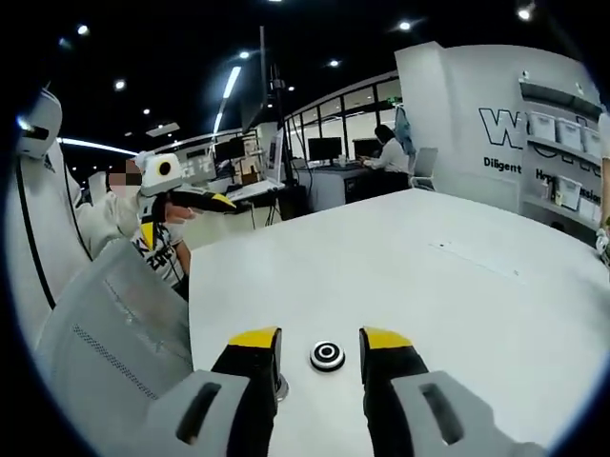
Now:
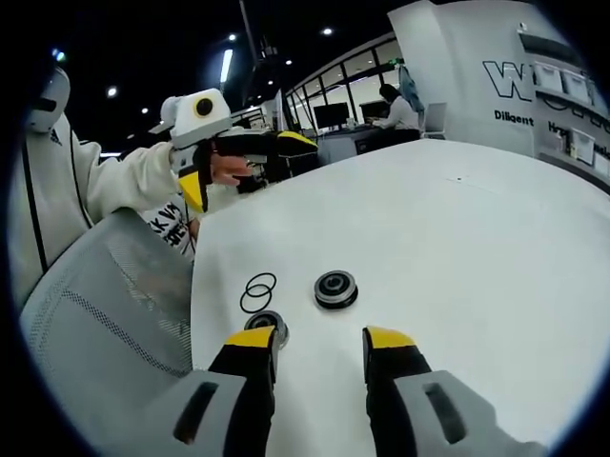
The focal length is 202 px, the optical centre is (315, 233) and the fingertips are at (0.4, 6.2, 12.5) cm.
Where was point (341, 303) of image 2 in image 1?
[333, 368]
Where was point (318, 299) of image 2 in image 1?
[314, 363]
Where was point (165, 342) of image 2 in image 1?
[162, 376]
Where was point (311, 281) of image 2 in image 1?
[306, 345]
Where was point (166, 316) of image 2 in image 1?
[161, 348]
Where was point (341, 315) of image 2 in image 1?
[333, 377]
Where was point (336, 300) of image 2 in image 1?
[329, 366]
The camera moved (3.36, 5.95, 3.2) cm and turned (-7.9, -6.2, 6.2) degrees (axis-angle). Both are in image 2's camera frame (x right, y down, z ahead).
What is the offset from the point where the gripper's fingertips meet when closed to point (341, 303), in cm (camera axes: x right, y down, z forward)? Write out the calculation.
Same point in image 1: (333, 368)
Lens distortion: too large to triangulate
Estimated depth ≈ 18.0 cm
Right of the camera ≈ 2.5 cm
Down from the camera ≈ 6.6 cm
Offset = (right, down, depth) - fingertips = (2.5, 6.6, 18.0) - (0.4, 6.2, 12.5) = (2.1, 0.4, 5.5) cm
Is that point where the fingertips would close? no
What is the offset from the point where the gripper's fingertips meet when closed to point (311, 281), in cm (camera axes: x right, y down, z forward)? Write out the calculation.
Same point in image 1: (306, 345)
Lens distortion: too large to triangulate
Estimated depth ≈ 23.3 cm
Right of the camera = (x - centre x) × depth / focal length = (311 - 315) × 23.3 / 202 = -0.5 cm
Down from the camera = (y - centre y) × depth / focal length = (281 - 233) × 23.3 / 202 = 5.5 cm
Offset = (right, down, depth) - fingertips = (-0.5, 5.5, 23.3) - (0.4, 6.2, 12.5) = (-0.9, -0.7, 10.8) cm
Is that point where the fingertips would close? no
